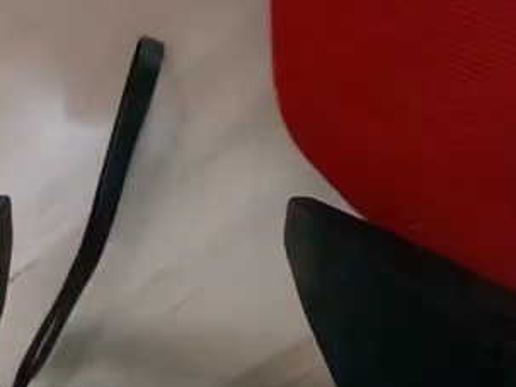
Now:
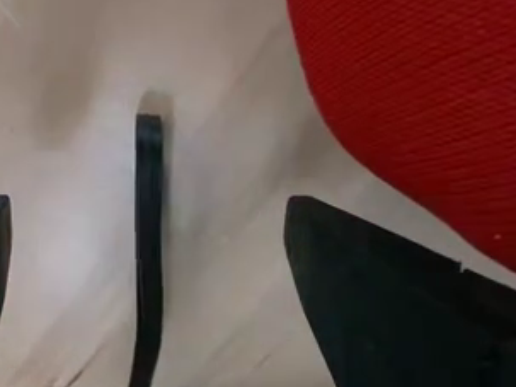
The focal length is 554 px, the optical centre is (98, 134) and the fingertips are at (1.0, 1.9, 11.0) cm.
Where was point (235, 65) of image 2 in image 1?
[238, 14]
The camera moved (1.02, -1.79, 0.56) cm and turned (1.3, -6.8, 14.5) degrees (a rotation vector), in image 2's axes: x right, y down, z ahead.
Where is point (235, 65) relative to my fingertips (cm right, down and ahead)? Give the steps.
Same point in image 1: (238, 14)
Lens distortion: small
Corrected for the turn = (238, 14) rotated by (-1.3, 6.8, -14.5) degrees = (274, -17)
Disparity in y = -17 - 65 = -82 px
Pixels from centre = -17 - 134 = -151 px
Depth = (focal length · move down - pixels from centre · move ahead) / disparity = (554 · (-1.79) - (-151) · 0.56) / (-82) = (-991.66 - (-84.56)) / (-82) = -907.1 / (-82) = 11.1 cm
Right of the camera = (x - centre x) · depth / focal length = (235 - 98) · 11.1 / 554 = 2.7 cm
Down from the camera = (y - centre y) · depth / focal length = (65 - 134) · 11.1 / 554 = -1.4 cm
From the fingertips = (right, down, depth) - fingertips = (2.7, -1.4, 11.1) - (1.0, 1.9, 11.0) = (1.7, -3.3, 0.1) cm
Between the fingers? no
